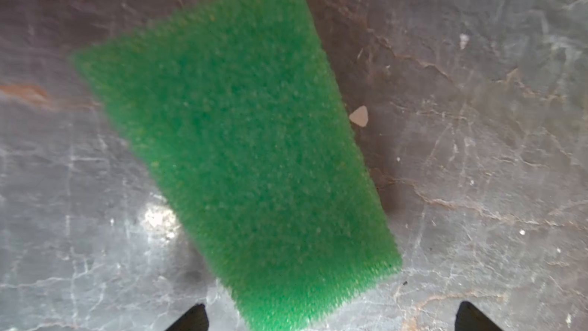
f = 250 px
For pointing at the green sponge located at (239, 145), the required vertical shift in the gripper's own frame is up.
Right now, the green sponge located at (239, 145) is 6.8 cm from the gripper tips.
